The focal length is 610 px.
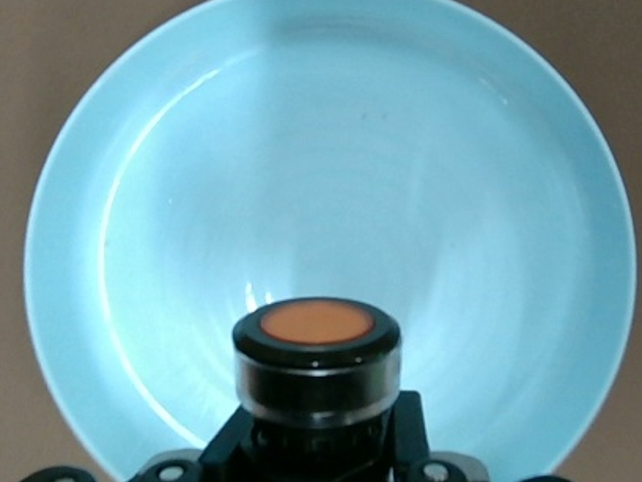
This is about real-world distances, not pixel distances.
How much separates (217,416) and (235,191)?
0.250ft

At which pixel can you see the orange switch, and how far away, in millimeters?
(317,374), 117 millimeters

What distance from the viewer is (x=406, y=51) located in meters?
0.177

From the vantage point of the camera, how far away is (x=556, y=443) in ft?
0.629

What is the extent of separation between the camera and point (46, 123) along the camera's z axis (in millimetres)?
197

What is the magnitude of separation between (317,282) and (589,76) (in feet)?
0.362

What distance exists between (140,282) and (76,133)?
49 millimetres

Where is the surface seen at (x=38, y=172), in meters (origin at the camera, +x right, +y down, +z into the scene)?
(-0.090, -0.022, 0.201)

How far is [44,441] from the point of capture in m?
0.224

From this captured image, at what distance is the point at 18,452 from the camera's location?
22.5 cm

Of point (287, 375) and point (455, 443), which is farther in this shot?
point (455, 443)

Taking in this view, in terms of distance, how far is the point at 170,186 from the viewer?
190 millimetres

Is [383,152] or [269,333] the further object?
[383,152]

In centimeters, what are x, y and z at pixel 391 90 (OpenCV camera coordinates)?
(2.1, -4.5, 18.1)

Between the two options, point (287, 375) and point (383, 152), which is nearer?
point (287, 375)

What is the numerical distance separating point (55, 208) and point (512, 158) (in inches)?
5.50

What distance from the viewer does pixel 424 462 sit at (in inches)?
4.80

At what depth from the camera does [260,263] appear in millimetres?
196
